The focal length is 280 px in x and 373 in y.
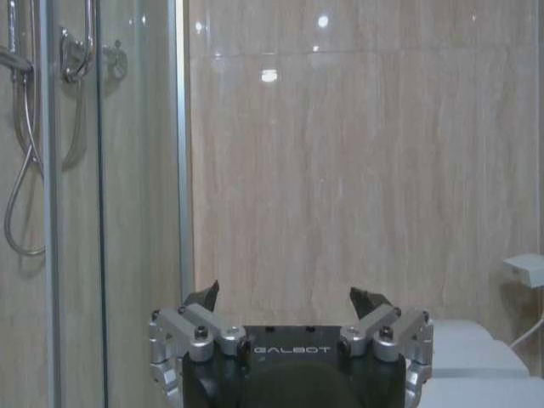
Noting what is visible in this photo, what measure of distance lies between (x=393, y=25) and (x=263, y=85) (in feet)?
1.368

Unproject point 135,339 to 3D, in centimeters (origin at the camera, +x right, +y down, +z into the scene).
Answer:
(-30.2, 21.7, 61.2)

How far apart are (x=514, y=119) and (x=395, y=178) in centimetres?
38.1

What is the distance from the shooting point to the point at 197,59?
0.867m

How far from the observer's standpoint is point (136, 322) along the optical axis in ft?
2.021

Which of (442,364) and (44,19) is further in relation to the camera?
(442,364)

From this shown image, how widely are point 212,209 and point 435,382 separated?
65.8 cm

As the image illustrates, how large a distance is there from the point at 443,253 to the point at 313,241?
1.311 ft

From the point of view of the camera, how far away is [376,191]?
0.845m

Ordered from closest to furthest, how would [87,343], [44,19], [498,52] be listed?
[44,19]
[87,343]
[498,52]

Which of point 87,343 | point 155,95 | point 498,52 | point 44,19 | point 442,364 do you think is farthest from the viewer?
point 498,52

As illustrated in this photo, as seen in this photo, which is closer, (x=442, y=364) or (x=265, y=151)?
(x=442, y=364)

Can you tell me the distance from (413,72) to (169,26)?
0.744 metres

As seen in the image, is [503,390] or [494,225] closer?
[503,390]

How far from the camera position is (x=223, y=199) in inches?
34.10

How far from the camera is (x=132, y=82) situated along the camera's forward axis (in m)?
0.609

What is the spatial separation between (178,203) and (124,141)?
28.0cm

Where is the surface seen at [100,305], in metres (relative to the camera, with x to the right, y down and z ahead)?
(-0.309, 0.131, 0.500)

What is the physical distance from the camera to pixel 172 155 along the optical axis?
31.75 inches

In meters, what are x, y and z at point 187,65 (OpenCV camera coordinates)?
(-0.261, -0.330, 0.850)

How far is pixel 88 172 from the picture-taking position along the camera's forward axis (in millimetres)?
478

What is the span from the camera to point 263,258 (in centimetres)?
85.8

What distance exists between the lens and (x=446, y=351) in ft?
1.949
